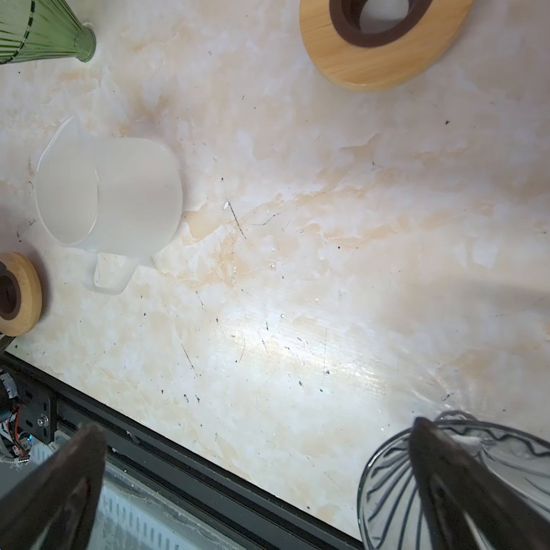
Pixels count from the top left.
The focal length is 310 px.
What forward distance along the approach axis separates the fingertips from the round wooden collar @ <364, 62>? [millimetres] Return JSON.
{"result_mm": 158}

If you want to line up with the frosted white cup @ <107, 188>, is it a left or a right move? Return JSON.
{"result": "left"}

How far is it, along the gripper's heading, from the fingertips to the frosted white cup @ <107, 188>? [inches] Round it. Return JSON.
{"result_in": 7}

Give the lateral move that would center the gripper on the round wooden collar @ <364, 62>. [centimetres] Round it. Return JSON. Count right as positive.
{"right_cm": 7}

